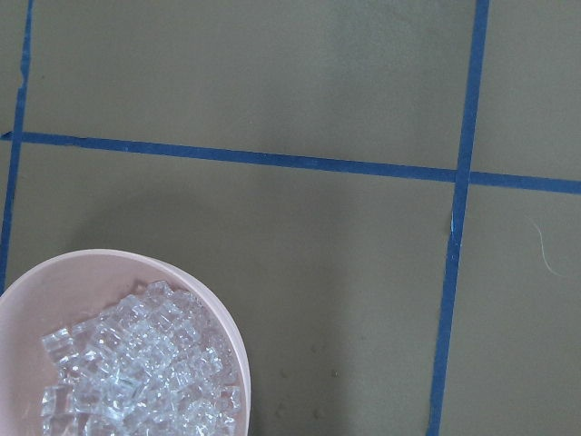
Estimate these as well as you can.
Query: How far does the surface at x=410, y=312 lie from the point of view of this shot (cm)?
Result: 34
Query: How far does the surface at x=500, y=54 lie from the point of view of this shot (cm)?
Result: 33
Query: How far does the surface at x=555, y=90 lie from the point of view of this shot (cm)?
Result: 33
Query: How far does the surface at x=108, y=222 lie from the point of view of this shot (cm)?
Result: 38
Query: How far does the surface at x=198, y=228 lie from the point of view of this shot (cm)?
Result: 37
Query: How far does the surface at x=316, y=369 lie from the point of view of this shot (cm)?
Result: 35
